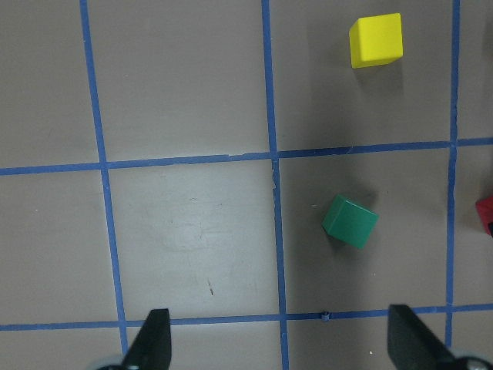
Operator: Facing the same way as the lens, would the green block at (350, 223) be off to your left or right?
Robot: right
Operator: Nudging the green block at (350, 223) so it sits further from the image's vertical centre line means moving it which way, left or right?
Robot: right
